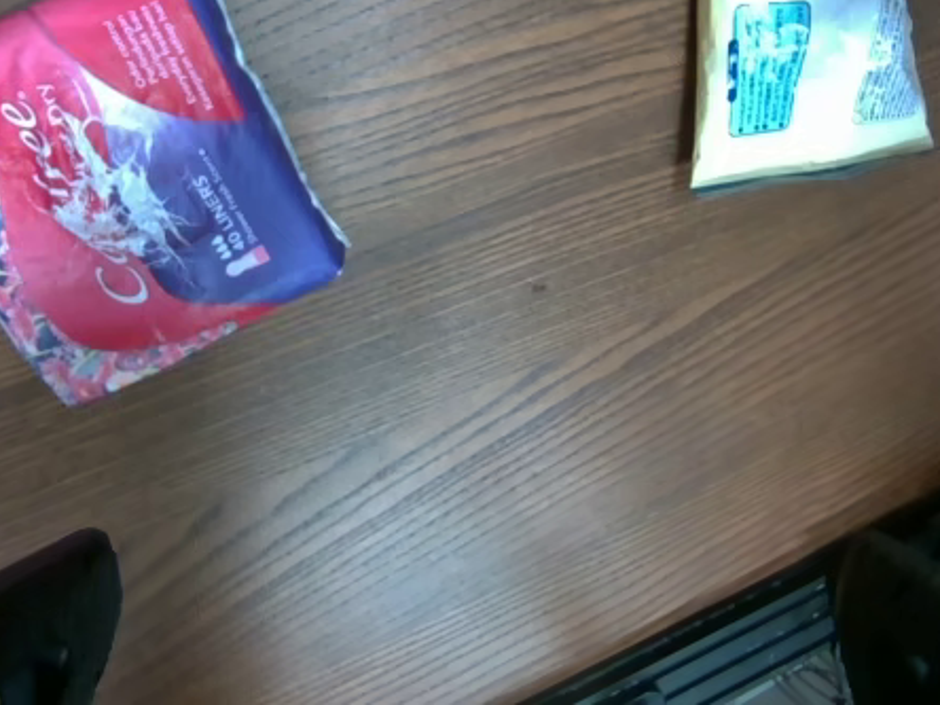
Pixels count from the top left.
Q1. What's the distance from my viewpoint to the packet at 79,142? Tell me briefly.
A1. The camera sees the packet at 79,142 at a depth of 0.230 m.

Q2. If I wanted my jaws lined up with the packet at 79,142, how far would I slide sideways? Tell me briefly.
A2. The side-to-side move that centers the gripper on the packet at 79,142 is 0.130 m left.

